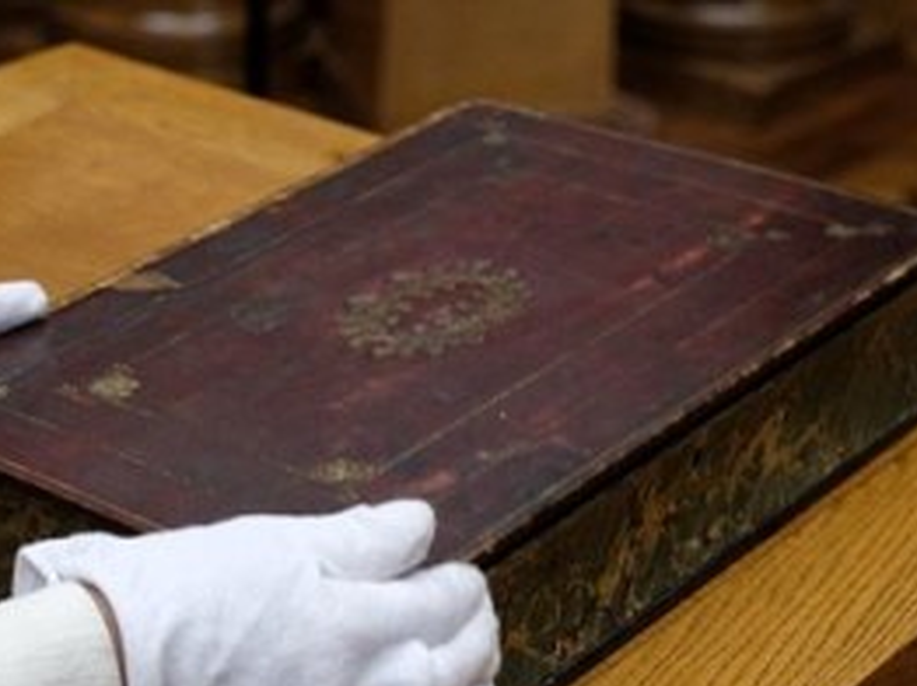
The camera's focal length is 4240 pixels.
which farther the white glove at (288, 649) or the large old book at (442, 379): The large old book.
